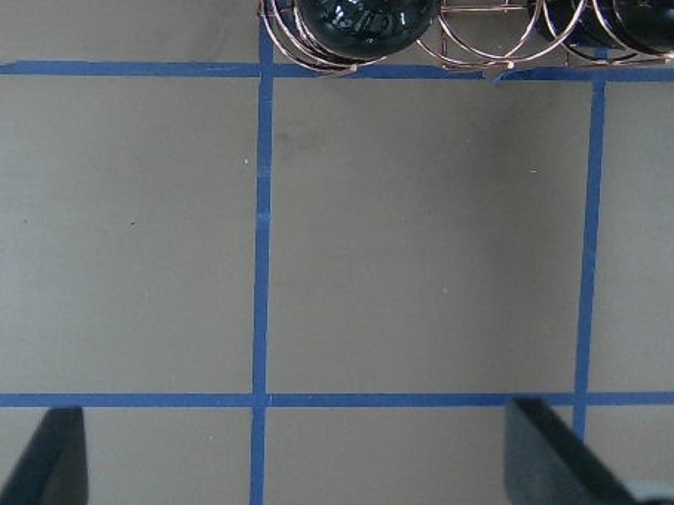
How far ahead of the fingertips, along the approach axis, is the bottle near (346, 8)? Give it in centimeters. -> about 15.8 cm
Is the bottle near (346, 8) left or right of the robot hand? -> right
